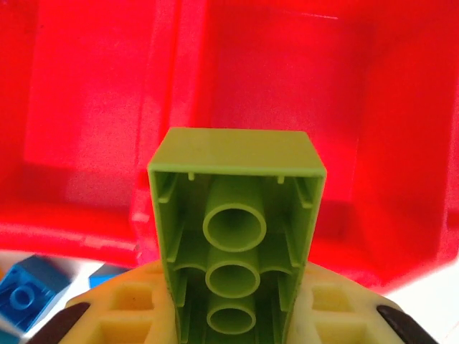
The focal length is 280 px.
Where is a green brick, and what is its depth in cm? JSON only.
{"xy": [238, 193], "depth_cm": 5.8}
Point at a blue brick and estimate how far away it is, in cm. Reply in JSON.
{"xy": [31, 286], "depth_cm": 17.3}
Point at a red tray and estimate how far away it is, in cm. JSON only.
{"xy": [99, 75], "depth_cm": 18.4}
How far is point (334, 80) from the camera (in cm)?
18.2
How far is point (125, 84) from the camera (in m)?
0.184
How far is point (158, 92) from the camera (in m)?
0.110
